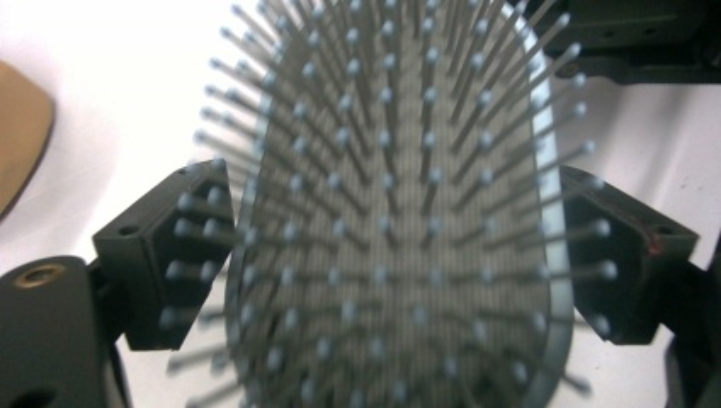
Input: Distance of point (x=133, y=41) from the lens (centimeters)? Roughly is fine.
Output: Around 17 centimeters.
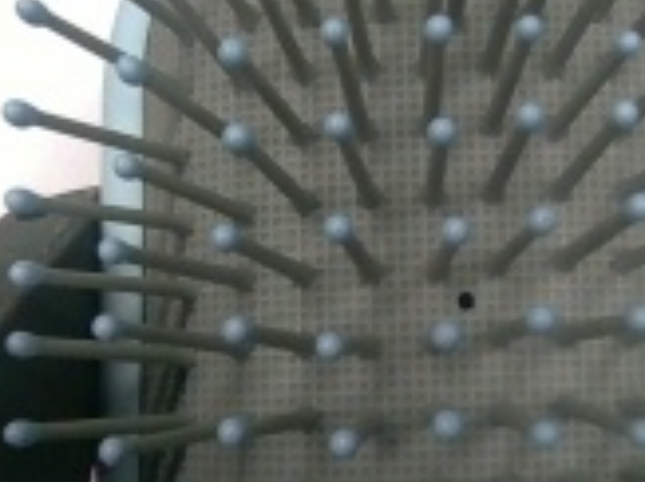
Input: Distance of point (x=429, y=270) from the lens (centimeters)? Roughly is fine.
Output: Around 9 centimeters.
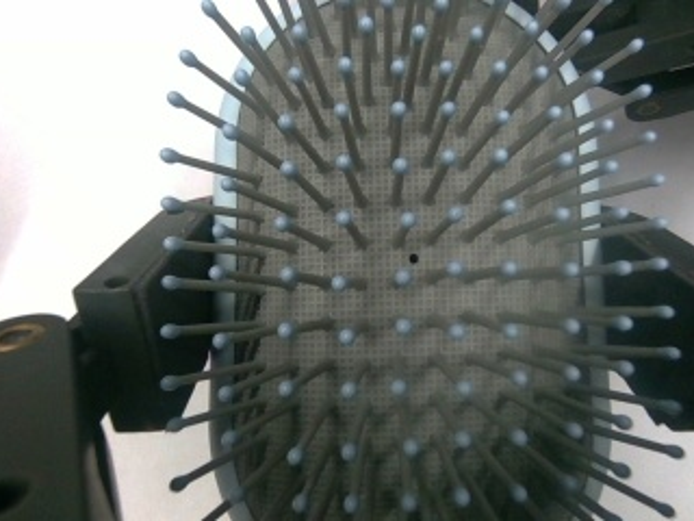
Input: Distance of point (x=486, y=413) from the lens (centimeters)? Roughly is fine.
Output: Around 8 centimeters.
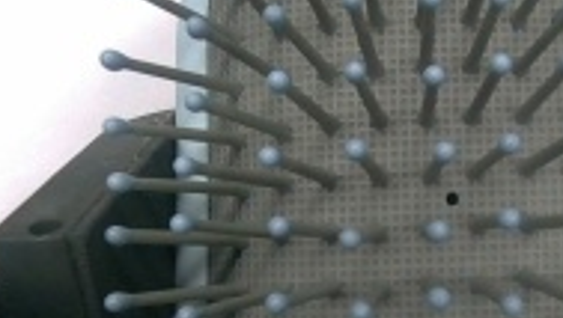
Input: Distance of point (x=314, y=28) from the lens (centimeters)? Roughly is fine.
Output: Around 10 centimeters.
